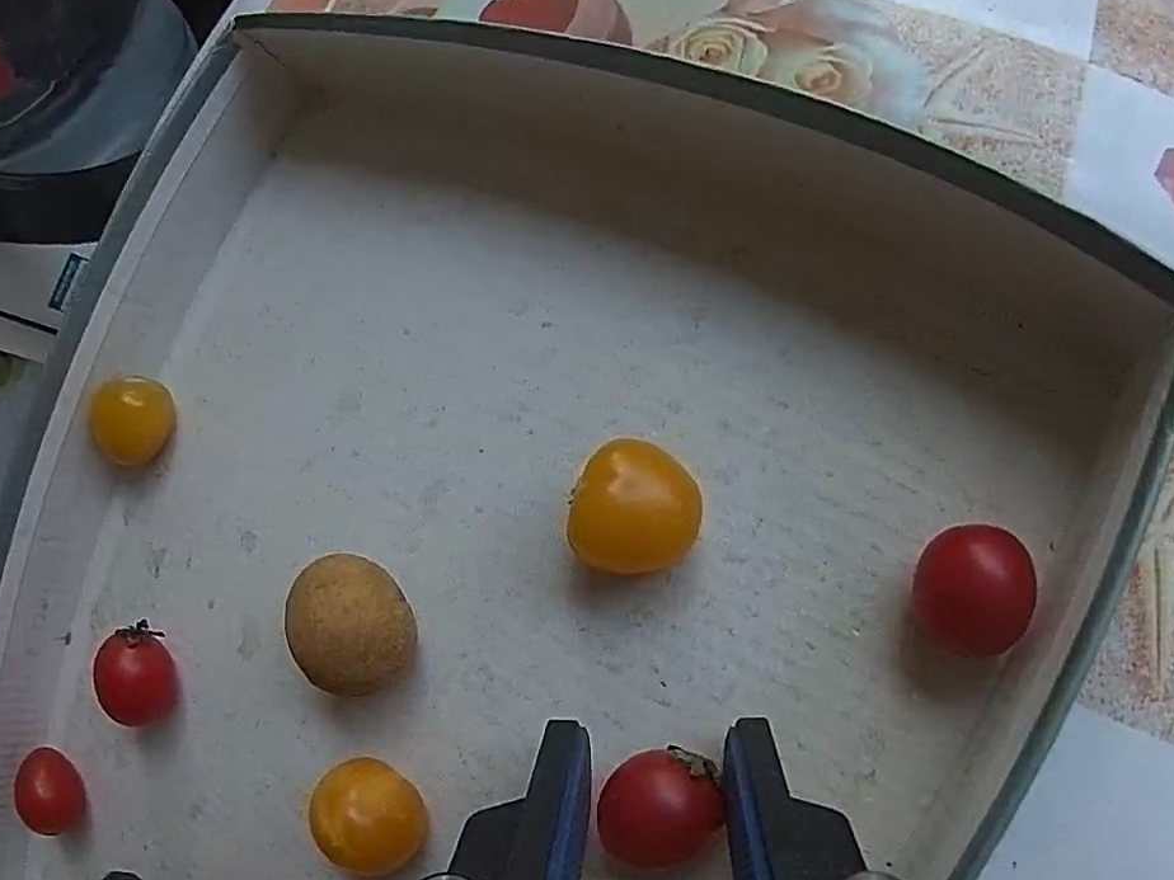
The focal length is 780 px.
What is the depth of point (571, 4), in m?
0.15
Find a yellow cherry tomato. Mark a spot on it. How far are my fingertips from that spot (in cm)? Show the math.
Where the fingertips would meet: at (658, 764), depth ≈ 12.9 cm
Yellow cherry tomato: at (632, 516), depth ≈ 11.7 cm
Forward = object depth − fingertip depth = 11.7 − 12.9 = -1.2 cm
Right of the fingertips ≈ -0.4 cm
Down from the fingertips ≈ -4.1 cm
Total distance = √(forward² + right² + down²) = √((-1.2)² + (-0.4)² + (-4.1)²) = 4.3 cm
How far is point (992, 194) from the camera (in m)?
0.10
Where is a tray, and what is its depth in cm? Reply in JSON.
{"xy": [405, 264], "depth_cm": 15.1}
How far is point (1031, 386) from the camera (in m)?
0.12
